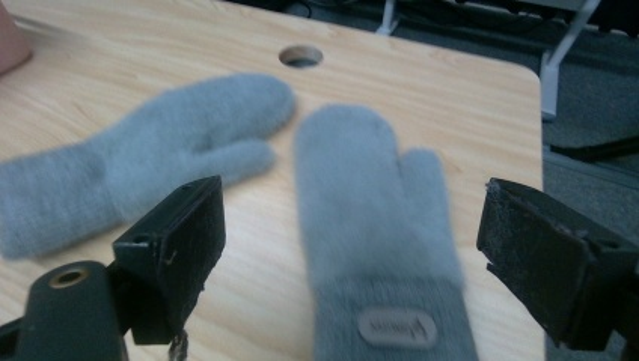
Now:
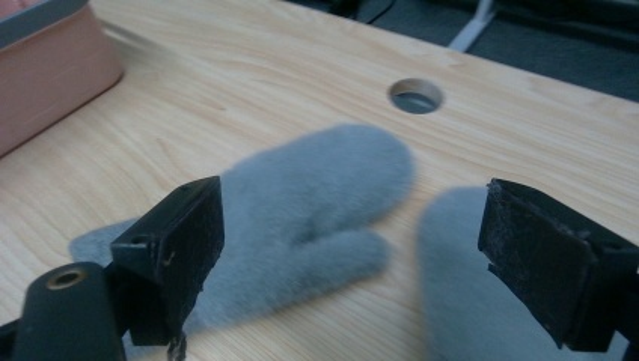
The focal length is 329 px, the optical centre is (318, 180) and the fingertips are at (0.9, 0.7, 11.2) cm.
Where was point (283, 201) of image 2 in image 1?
[184, 122]
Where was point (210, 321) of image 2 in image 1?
[125, 210]
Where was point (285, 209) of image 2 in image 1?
[186, 127]
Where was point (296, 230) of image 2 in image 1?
[196, 141]
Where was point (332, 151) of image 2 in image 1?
[226, 88]
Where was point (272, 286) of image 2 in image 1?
[177, 180]
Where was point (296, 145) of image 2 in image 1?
[196, 86]
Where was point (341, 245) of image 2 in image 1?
[234, 151]
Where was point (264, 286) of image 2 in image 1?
[170, 181]
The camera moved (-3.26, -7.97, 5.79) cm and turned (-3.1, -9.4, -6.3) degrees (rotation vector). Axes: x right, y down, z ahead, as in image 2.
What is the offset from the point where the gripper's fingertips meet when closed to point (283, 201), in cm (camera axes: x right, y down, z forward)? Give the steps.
Same point in image 1: (184, 122)
Lens distortion: small
Without the rotation = (184, 122) rotated by (3.1, 9.4, 6.3) degrees = (250, 96)
Shift in y = 96 - 201 = -105 px
Pixels from centre = 96 - 180 = -84 px
Depth = (focal length * move down - pixels from centre * move ahead) / shift = (329 * (-7.97) - (-84) * 5.79) / (-105) = (-2622.13 - (-486.36)) / (-105) = -2135.77 / (-105) = 20.3 cm
Right of the camera = (x - centre x) * depth / focal length = (283 - 318) * 20.3 / 329 = -2.2 cm
Down from the camera = (y - centre y) * depth / focal length = (201 - 180) * 20.3 / 329 = 1.3 cm
Offset = (right, down, depth) - fingertips = (-2.2, 1.3, 20.3) - (0.9, 0.7, 11.2) = (-3.1, 0.6, 9.1) cm
Between the fingers? no
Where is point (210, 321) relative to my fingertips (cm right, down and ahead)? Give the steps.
Same point in image 1: (125, 210)
Lens distortion: small
Without the rotation = (125, 210) rotated by (3.1, 9.4, 6.3) degrees = (191, 174)
Shift in y = 174 - 321 = -147 px
Pixels from centre = 174 - 180 = -6 px
Depth = (focal length * move down - pixels from centre * move ahead) / shift = (329 * (-7.97) - (-6) * 5.79) / (-147) = (-2622.13 - (-34.74)) / (-147) = -2587.39 / (-147) = 17.6 cm
Right of the camera = (x - centre x) * depth / focal length = (210 - 318) * 17.6 / 329 = -5.8 cm
Down from the camera = (y - centre y) * depth / focal length = (321 - 180) * 17.6 / 329 = 7.5 cm
Offset = (right, down, depth) - fingertips = (-5.8, 7.5, 17.6) - (0.9, 0.7, 11.2) = (-6.7, 6.8, 6.4) cm
Between the fingers? no
